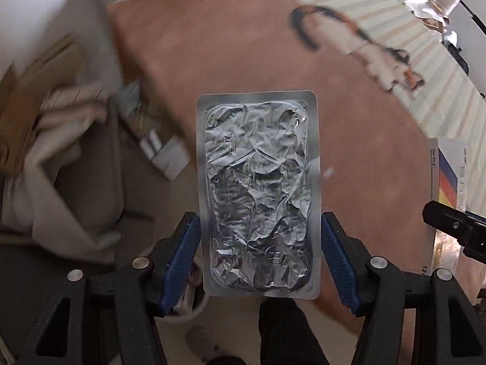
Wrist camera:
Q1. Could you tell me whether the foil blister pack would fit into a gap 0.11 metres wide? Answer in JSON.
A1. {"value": true}

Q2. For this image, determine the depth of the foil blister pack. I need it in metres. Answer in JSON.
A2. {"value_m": 0.122}

